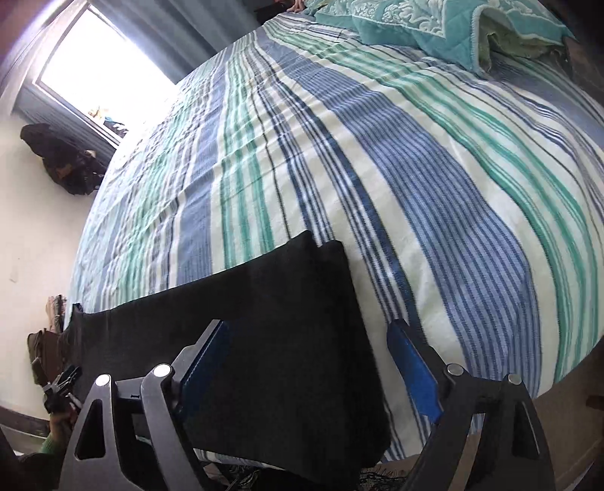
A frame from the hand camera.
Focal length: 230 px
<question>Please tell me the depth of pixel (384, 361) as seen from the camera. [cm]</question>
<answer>Around 10.0 cm</answer>
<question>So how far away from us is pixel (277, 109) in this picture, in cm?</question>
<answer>Around 25.4 cm</answer>
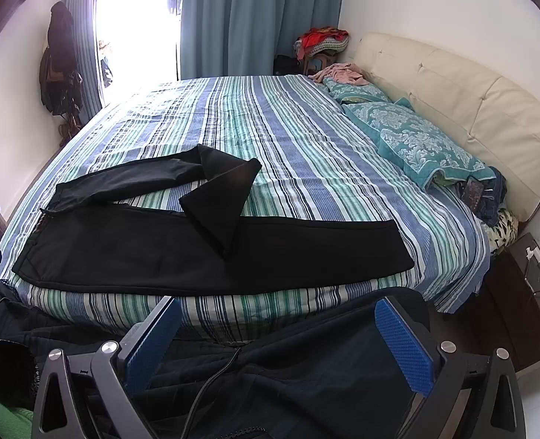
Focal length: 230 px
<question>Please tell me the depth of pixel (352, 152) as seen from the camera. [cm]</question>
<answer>Around 72.9 cm</answer>
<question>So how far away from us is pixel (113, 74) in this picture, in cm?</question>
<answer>Around 216.1 cm</answer>
